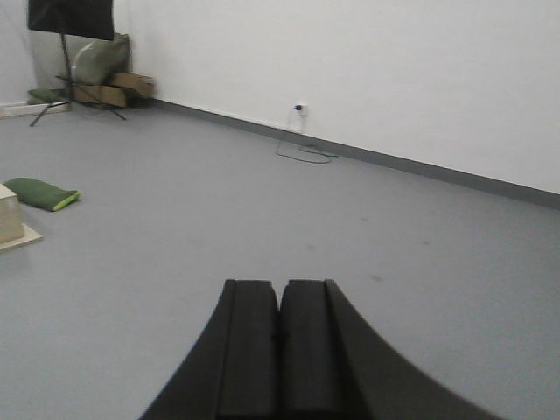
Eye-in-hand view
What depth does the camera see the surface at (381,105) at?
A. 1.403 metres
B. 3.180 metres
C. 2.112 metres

B

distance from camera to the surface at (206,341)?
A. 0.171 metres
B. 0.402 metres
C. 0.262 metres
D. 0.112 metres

D

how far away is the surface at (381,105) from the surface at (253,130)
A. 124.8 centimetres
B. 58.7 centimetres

A

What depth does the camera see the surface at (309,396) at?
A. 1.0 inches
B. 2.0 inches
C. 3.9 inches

C

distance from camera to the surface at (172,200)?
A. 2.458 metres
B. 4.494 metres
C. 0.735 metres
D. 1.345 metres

A

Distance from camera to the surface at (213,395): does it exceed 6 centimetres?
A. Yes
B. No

A

